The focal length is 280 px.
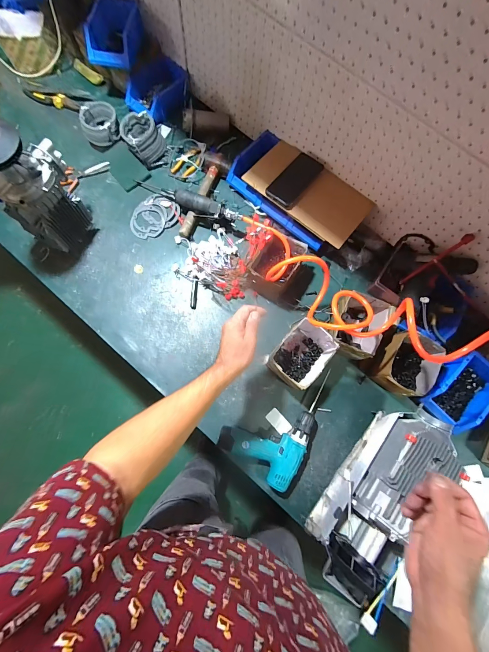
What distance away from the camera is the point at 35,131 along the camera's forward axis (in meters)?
0.872

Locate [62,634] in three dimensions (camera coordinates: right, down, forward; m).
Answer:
(-0.100, 0.170, 0.153)

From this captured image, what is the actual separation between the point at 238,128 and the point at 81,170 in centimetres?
49.9

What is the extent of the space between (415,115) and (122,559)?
80.1 centimetres

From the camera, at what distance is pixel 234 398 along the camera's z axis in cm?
71.3

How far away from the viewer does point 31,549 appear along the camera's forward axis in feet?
0.658

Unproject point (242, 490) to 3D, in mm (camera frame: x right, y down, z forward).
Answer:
(-9, 761, 1287)

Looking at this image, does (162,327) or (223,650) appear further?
(162,327)

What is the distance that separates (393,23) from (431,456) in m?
0.768

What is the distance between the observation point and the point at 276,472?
2.080ft

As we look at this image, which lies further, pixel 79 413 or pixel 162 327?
pixel 79 413

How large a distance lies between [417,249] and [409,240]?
0.033 m

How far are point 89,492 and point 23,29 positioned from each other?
1.302 meters

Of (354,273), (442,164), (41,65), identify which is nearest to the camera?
(442,164)

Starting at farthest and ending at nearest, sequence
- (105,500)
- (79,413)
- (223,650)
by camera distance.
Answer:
(79,413)
(105,500)
(223,650)

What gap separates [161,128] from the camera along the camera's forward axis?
88.4 centimetres

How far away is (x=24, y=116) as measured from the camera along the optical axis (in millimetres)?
881

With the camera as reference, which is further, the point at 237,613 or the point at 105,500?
the point at 105,500

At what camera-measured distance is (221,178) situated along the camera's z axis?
2.770ft

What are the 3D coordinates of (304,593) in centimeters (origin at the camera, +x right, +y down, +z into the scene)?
(7.3, 32.8, 34.2)

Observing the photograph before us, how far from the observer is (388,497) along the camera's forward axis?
512 millimetres

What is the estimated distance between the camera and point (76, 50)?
92.3 centimetres

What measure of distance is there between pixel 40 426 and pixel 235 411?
1.153 metres
